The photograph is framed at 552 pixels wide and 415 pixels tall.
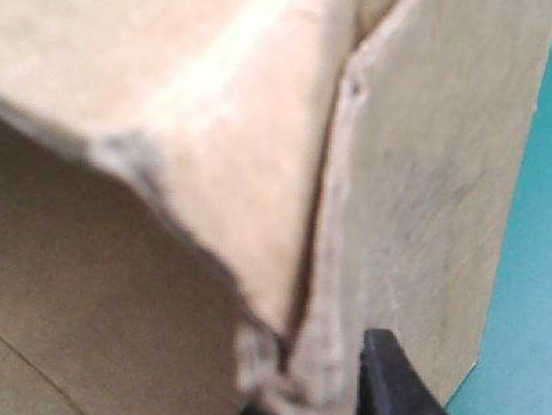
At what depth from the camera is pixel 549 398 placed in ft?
0.748

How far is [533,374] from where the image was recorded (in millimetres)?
233

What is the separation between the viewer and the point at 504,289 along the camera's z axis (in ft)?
0.828

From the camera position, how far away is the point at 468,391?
0.770 feet

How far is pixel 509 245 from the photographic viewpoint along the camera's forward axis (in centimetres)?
26.2

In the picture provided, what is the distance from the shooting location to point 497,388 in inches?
9.18
